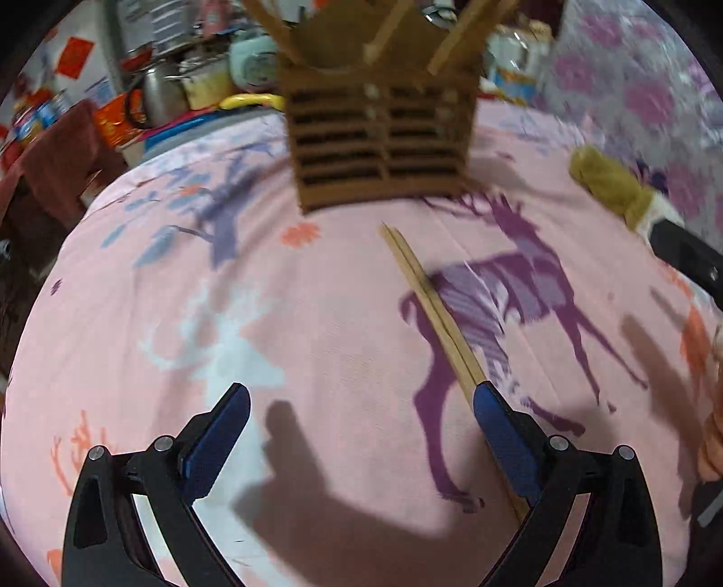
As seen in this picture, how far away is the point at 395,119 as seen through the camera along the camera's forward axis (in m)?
0.17

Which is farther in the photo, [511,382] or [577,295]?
[577,295]

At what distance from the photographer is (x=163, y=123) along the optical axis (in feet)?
1.79

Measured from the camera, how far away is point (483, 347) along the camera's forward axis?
0.471 ft

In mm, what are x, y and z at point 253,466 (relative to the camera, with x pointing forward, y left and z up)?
(107, 51, -74)

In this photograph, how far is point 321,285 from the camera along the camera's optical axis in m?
0.17

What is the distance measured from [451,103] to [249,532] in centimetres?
28.8

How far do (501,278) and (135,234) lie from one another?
0.34 metres

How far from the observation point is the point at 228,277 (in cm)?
17.1

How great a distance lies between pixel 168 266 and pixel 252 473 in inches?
6.59

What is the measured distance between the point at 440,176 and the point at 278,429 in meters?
0.22

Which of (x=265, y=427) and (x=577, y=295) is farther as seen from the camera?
(x=577, y=295)

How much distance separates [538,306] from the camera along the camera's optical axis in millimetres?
158

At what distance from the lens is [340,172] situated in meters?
0.19

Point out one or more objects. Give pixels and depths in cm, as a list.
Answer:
- pink deer-print cloth (316, 316): 15.5 cm
- slatted wooden utensil holder (384, 149): 18.3 cm

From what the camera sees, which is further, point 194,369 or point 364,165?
point 364,165

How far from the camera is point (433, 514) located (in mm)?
95

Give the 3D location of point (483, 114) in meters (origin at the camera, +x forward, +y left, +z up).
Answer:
(0.391, -0.226, 0.363)
